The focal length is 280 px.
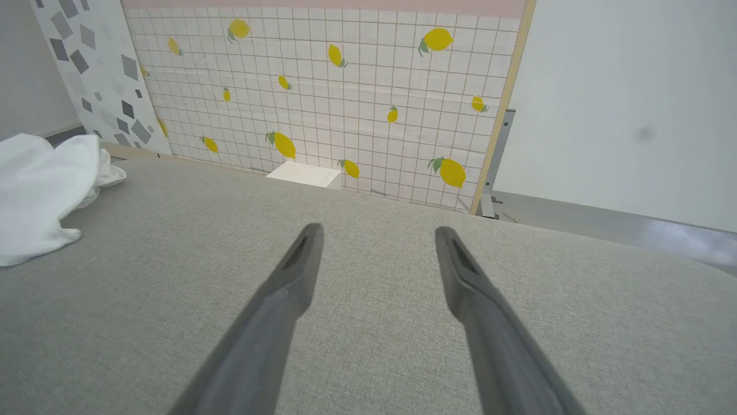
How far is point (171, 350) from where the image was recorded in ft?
0.712

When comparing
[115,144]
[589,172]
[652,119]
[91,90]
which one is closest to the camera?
[652,119]

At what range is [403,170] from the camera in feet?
3.068

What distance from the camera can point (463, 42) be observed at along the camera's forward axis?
702 millimetres

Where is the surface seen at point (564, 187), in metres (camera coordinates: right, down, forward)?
(0.681, -0.072, 0.970)

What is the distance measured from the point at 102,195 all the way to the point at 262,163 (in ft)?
2.326

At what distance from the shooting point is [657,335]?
246 millimetres

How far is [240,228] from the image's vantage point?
348 mm

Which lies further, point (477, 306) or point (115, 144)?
point (115, 144)

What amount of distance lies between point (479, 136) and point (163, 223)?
2.506ft

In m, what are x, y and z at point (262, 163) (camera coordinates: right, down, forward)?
(-0.410, -0.174, 1.107)

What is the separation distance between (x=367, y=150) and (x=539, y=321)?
2.499 ft

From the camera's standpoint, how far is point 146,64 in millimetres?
1024

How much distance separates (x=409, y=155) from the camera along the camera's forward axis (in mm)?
900

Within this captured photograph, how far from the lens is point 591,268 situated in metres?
0.322

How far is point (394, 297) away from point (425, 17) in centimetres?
72.0

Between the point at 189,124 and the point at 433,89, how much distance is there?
3.136 ft

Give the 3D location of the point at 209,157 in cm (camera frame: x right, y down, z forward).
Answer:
(-66.0, -21.0, 117.4)

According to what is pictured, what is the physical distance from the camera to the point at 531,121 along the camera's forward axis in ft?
2.943

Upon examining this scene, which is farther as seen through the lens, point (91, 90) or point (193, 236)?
point (91, 90)

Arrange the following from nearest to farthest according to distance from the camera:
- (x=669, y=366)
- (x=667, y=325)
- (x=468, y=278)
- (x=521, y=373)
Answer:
(x=521, y=373)
(x=468, y=278)
(x=669, y=366)
(x=667, y=325)

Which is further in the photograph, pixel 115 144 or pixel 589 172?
pixel 115 144

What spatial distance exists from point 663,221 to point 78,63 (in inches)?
91.45
